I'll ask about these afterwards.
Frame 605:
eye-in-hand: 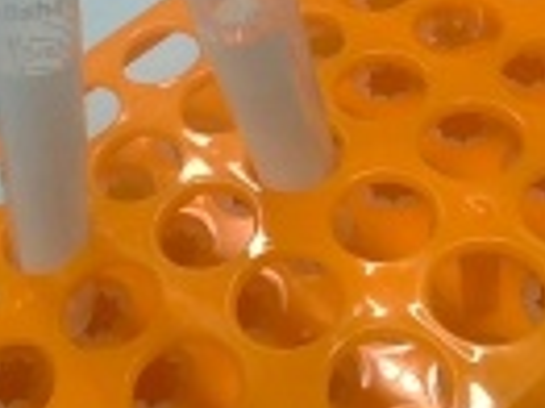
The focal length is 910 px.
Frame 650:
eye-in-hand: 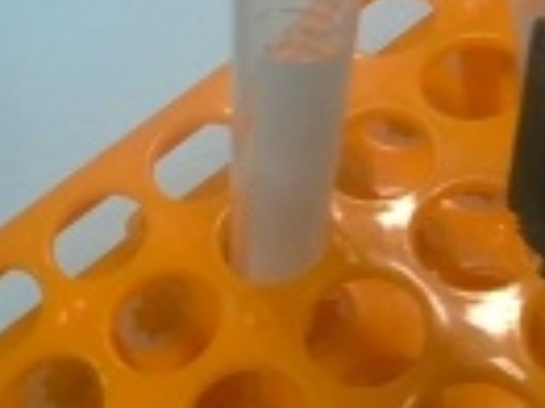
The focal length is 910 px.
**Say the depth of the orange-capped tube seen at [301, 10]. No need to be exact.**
Close to 4 inches.

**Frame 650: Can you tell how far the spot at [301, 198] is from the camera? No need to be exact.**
Approximately 5 inches.

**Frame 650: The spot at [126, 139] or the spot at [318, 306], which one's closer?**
The spot at [318, 306], by the look of it.

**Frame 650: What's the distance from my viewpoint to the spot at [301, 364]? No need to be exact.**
The camera is 5 inches from the spot at [301, 364].

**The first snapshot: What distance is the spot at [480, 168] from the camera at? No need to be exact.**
Around 7 inches.

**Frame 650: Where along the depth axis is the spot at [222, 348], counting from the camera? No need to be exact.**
Roughly 6 inches from the viewpoint.

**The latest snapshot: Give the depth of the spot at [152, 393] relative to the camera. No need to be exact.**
6 inches or so.

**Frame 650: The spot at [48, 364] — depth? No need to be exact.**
The camera is 6 inches from the spot at [48, 364].

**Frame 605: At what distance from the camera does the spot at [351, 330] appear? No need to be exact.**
Depth: 6 inches.

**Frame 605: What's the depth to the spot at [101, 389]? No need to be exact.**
Somewhere near 6 inches.

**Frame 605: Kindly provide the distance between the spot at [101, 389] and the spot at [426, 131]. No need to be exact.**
It comes to 3 inches.

